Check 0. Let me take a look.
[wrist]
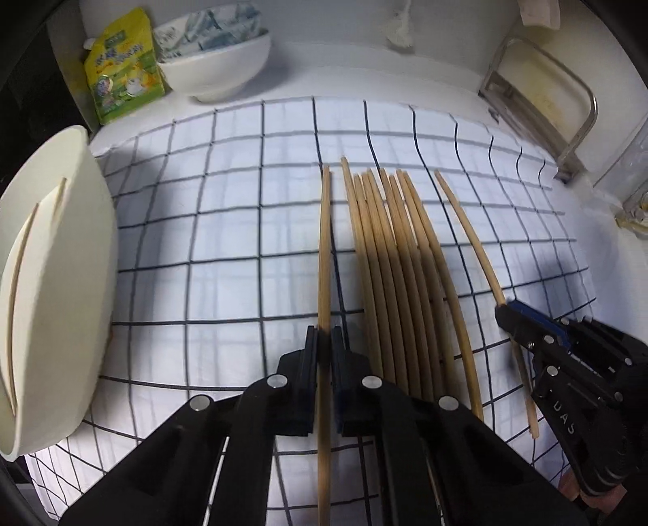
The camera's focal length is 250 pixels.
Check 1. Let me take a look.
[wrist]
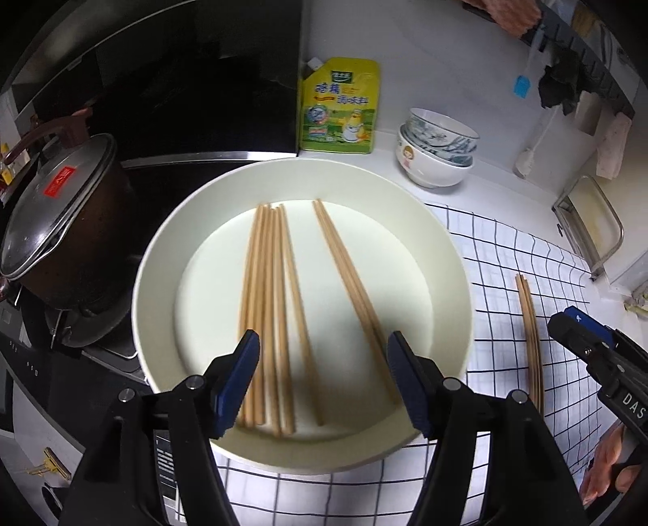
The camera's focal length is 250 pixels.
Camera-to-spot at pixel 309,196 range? About 0.292 meters.
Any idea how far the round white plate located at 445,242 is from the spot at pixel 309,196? It's about 0.166 meters.
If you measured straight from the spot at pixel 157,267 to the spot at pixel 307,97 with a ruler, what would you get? They're about 0.340 meters apart.
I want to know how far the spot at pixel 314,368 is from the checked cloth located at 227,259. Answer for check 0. Straight line: 0.095 meters.
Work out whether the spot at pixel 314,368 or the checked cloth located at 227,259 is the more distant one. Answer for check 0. The more distant is the checked cloth located at 227,259.
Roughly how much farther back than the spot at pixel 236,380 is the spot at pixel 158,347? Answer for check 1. 0.082 meters, approximately.
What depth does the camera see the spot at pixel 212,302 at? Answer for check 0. I'd estimate 0.137 meters.
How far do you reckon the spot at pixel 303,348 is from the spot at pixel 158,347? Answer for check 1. I get 0.126 meters.
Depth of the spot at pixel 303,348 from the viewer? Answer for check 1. Estimated at 0.207 meters.
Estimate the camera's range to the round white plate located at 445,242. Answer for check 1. It's roughly 0.221 meters from the lens.
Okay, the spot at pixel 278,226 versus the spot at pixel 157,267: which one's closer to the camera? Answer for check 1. The spot at pixel 157,267 is closer.
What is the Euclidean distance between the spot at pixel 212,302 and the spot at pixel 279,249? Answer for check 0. roughly 0.053 meters
